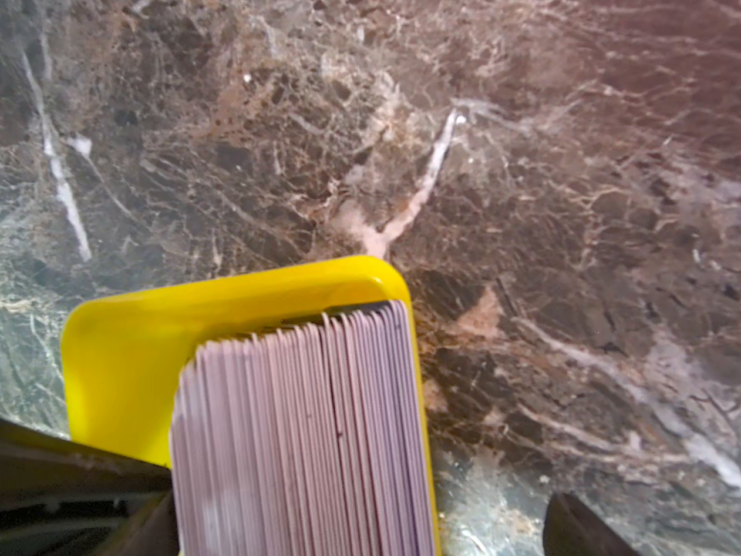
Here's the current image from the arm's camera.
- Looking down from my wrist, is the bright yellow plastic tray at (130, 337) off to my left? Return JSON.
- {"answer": true}
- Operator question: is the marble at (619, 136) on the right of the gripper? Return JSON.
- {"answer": true}
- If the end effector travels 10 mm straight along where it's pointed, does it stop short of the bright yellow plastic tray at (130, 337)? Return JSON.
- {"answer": true}
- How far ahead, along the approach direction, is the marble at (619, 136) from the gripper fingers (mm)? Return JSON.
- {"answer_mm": 62}
